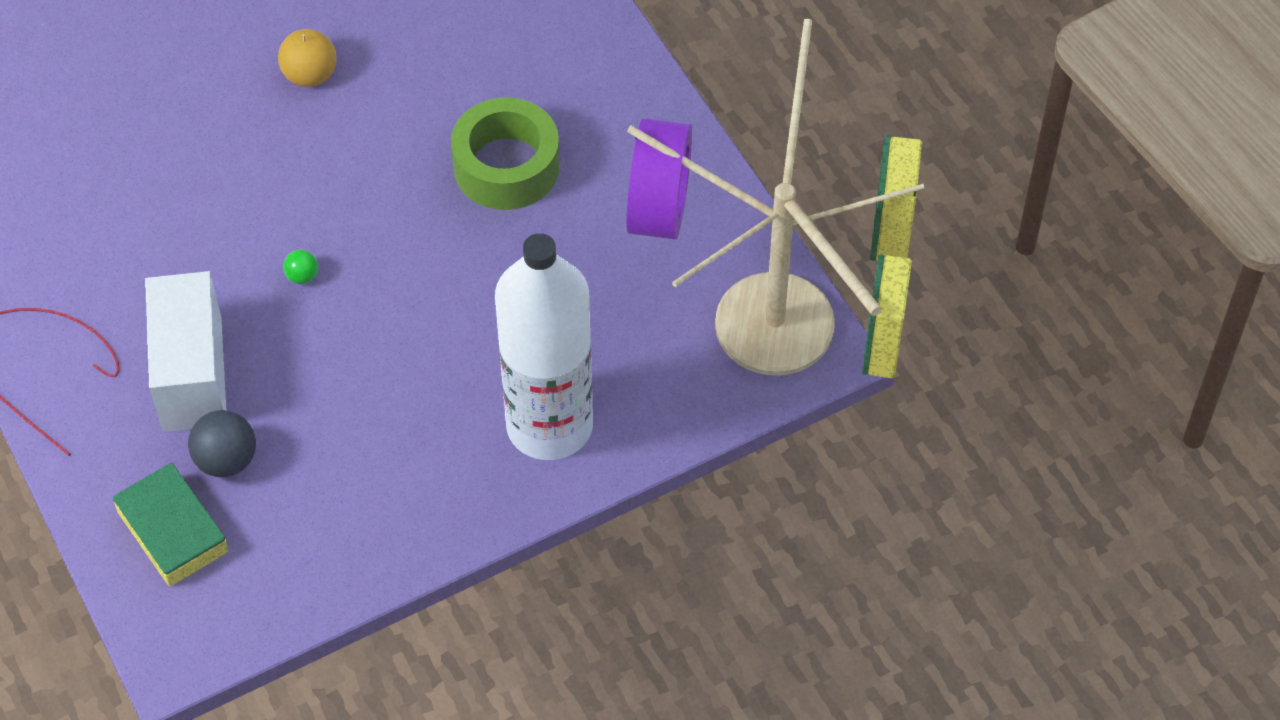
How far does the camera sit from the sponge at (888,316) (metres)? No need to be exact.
2.4 meters
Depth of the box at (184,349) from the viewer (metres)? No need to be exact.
2.6 meters
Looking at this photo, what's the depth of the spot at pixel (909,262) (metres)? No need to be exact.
2.4 meters
